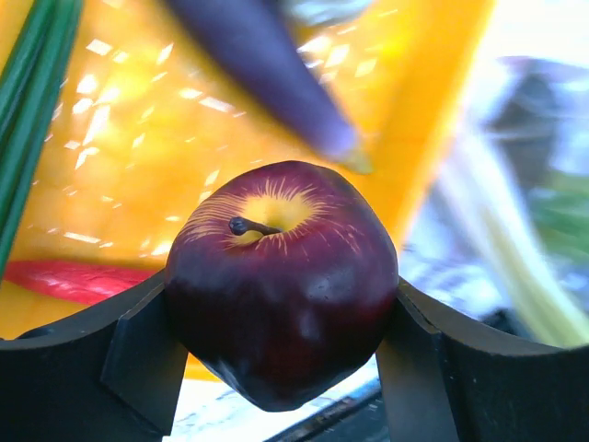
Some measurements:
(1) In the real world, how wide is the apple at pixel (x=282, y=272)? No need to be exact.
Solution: 0.07 meters
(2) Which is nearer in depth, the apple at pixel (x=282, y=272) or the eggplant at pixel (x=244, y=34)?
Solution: the apple
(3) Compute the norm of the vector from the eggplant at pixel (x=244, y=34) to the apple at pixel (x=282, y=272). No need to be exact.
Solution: 0.15 meters
